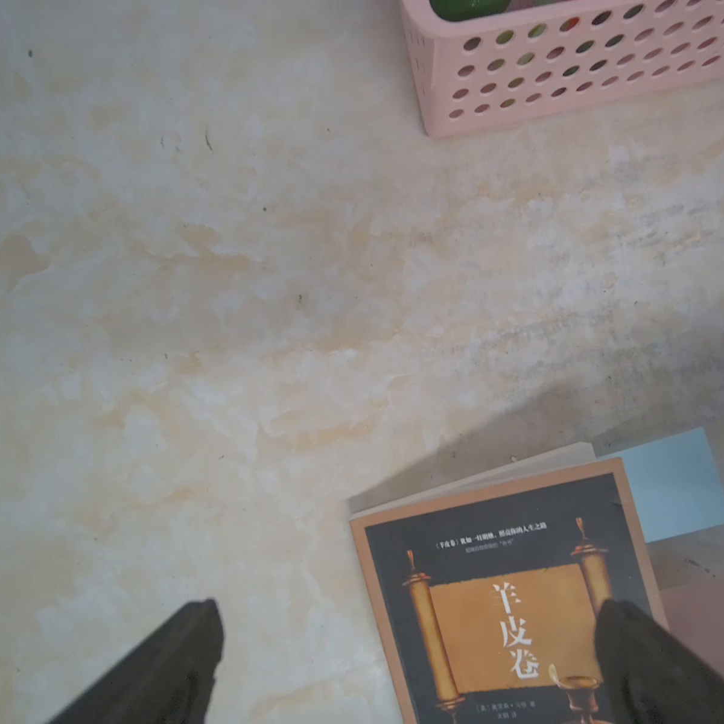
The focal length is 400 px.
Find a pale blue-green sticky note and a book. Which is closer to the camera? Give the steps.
Pale blue-green sticky note: at (670, 466), depth ≈ 22.0 cm
Book: at (493, 559), depth ≈ 19.9 cm
Depths: 19.9 < 22.0
Answer: book
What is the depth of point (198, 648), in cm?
8.3
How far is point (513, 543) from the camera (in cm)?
19.7
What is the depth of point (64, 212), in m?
0.242
